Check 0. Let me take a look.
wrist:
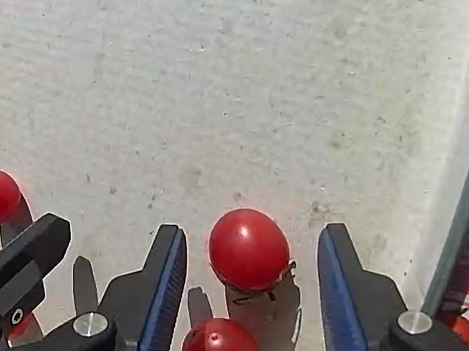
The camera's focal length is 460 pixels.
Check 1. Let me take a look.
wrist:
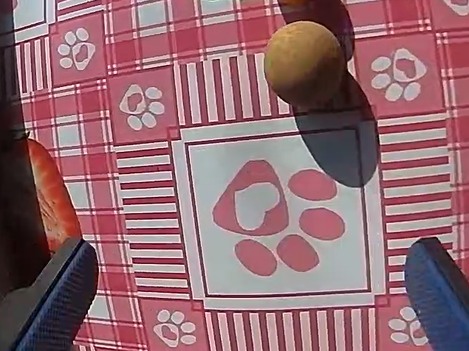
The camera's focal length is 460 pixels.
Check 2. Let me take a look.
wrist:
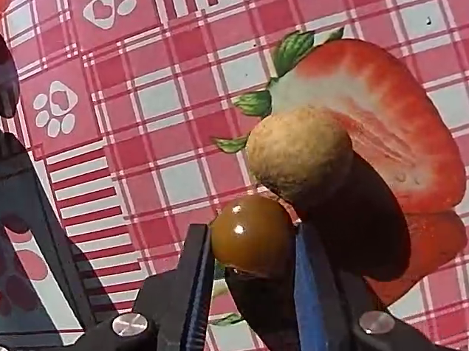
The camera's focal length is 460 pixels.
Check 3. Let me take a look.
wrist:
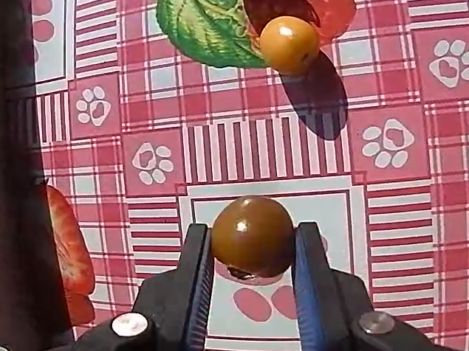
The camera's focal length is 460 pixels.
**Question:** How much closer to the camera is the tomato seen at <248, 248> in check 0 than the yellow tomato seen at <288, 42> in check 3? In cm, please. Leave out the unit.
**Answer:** 5

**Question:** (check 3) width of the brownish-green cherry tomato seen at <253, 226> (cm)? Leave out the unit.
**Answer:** 2

